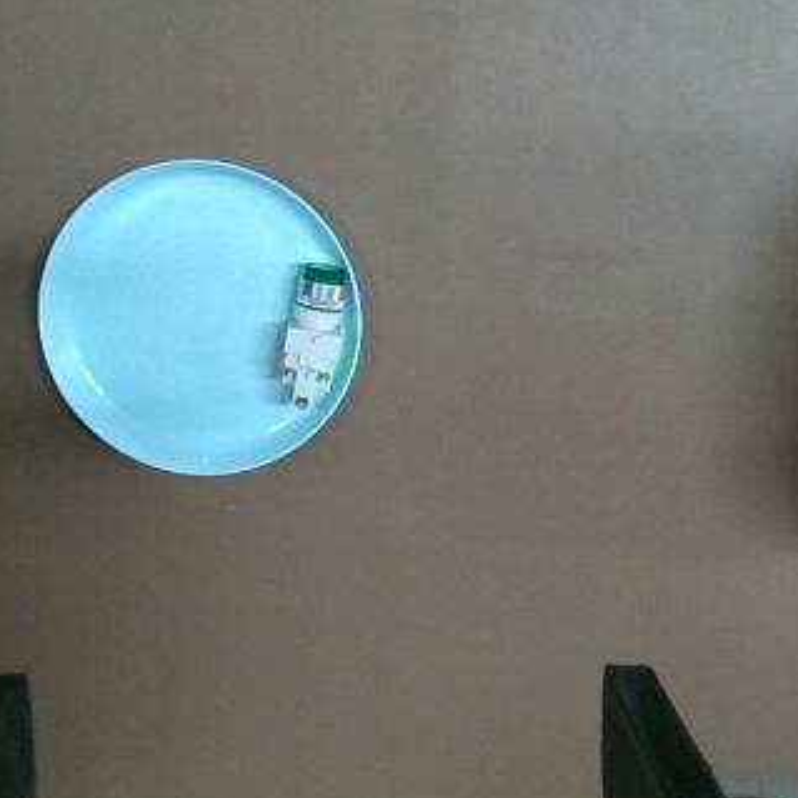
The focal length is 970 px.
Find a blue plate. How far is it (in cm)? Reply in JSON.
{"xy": [171, 271], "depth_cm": 56.3}
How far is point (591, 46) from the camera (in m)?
0.539
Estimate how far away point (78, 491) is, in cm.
59.6
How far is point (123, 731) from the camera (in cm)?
63.3
